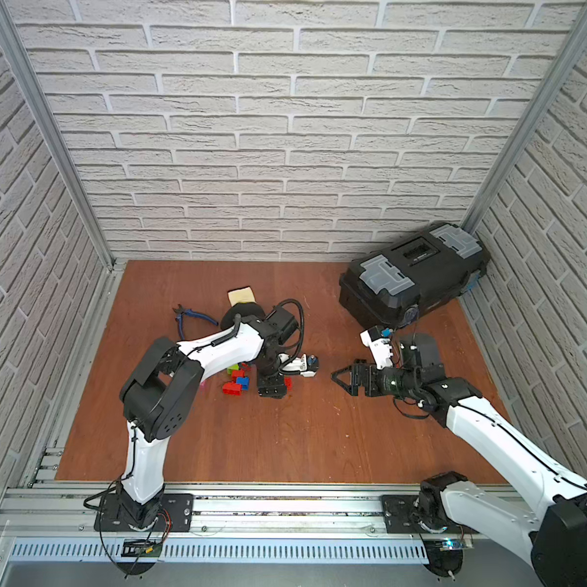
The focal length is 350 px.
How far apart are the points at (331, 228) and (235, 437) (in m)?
0.714
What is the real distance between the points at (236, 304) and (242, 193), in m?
0.338
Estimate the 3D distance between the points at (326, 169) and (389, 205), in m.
0.251
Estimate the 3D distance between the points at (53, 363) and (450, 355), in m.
1.100
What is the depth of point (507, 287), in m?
0.977
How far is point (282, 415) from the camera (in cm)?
89.6
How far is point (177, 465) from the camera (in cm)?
82.3
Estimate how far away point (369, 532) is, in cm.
73.8
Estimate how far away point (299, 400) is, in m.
0.918
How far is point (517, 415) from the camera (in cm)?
93.7
